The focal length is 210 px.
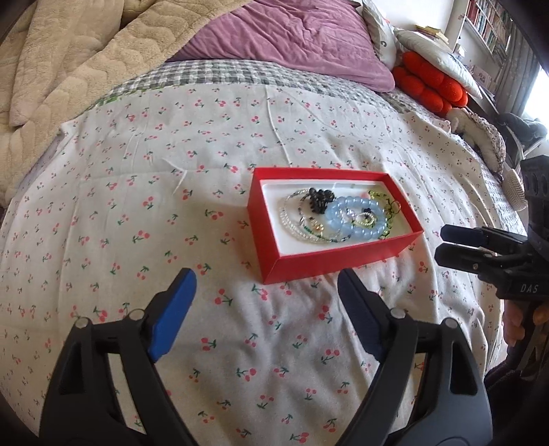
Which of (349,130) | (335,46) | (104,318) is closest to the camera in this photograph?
(104,318)

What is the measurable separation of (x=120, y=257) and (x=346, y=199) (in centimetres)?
23.3

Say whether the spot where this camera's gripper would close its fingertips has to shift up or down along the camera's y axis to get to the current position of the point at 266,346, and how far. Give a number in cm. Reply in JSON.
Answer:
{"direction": "down", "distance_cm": 7.1}

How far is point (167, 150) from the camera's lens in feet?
0.781

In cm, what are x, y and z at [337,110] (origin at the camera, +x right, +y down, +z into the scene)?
(14.6, -21.2, 37.0)

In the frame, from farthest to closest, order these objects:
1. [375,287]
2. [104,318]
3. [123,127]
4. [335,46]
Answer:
1. [335,46]
2. [123,127]
3. [375,287]
4. [104,318]

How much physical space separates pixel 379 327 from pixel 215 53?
616mm

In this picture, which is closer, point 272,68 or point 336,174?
point 336,174

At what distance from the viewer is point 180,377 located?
12.0 centimetres

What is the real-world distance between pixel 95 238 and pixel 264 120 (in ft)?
0.982

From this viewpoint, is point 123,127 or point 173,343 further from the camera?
point 123,127

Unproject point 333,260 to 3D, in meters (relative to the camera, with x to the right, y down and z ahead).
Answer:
(0.058, 0.038, 0.171)

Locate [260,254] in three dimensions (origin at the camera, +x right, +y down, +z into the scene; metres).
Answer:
(-0.004, 0.034, 0.186)

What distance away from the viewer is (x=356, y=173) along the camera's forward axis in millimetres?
222

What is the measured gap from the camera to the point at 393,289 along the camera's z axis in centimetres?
19.9

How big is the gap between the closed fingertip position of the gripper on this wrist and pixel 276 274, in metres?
0.039

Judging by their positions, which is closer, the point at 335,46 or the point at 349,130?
the point at 349,130

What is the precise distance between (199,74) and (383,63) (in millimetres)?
714

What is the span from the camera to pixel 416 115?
1.350 feet

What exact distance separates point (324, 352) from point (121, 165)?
1.006 feet

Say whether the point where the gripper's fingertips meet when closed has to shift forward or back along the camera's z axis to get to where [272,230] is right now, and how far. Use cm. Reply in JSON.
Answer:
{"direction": "forward", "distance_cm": 2.0}

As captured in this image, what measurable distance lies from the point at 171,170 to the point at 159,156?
0.027 meters

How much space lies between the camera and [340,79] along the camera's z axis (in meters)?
0.516

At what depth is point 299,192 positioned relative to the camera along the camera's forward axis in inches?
8.16

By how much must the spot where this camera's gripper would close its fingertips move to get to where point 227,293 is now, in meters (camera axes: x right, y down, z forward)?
(-0.031, 0.030, 0.034)

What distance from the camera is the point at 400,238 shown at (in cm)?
17.5

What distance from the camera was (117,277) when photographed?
155mm
